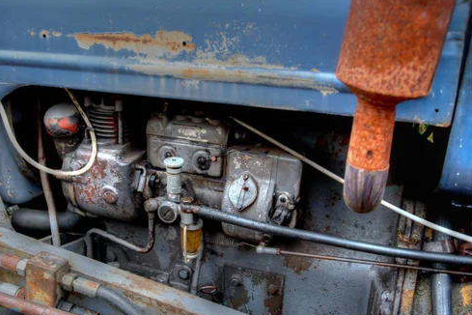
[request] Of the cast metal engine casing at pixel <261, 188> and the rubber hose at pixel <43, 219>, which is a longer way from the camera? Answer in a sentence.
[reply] Of the pair the cast metal engine casing at pixel <261, 188> and the rubber hose at pixel <43, 219>, the one farther out is the rubber hose.
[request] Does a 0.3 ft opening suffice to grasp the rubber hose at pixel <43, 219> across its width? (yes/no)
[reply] Yes.
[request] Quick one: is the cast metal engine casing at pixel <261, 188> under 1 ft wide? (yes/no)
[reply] Yes.
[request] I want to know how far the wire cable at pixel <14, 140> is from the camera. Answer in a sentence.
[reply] From the viewpoint of this photo, the wire cable at pixel <14, 140> is 4 ft away.
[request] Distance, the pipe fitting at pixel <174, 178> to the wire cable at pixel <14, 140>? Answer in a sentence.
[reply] The vector from the pipe fitting at pixel <174, 178> to the wire cable at pixel <14, 140> has a length of 1 ft.
